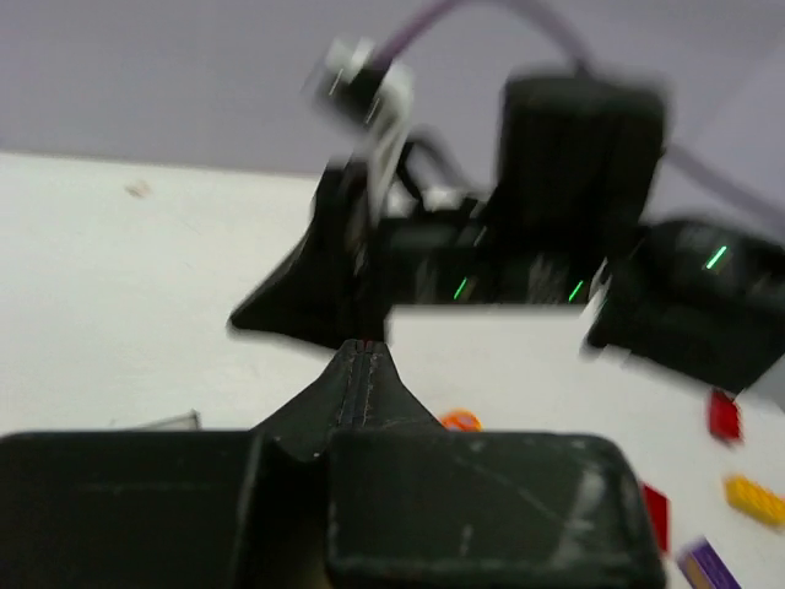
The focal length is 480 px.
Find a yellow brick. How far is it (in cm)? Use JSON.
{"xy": [745, 496], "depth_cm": 53.5}
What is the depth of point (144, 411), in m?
0.408
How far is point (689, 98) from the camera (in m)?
0.780
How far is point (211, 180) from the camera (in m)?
0.620
